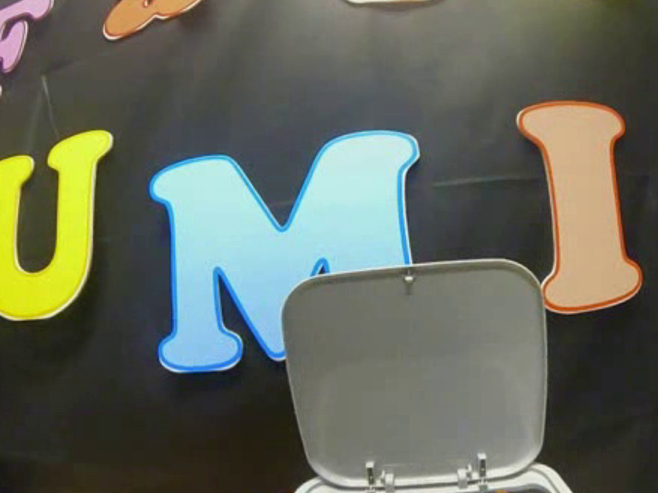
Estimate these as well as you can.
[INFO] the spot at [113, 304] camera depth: 60 cm.
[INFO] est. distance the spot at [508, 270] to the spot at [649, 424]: 44 cm.
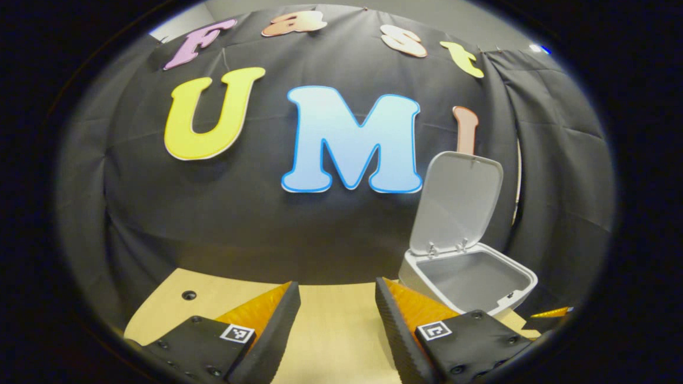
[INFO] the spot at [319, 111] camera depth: 46 cm.
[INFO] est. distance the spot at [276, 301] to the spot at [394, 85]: 66 cm.
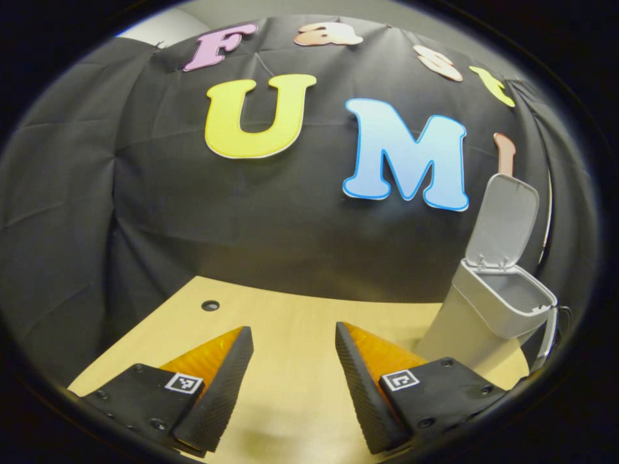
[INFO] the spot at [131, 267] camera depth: 66 cm.
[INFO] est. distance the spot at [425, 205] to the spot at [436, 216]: 6 cm.
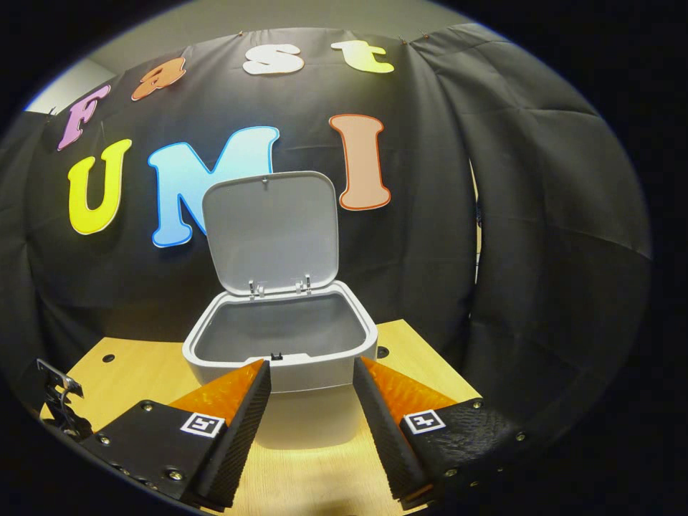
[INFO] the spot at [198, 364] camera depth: 15 cm.
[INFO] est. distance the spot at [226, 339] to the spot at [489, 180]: 70 cm.
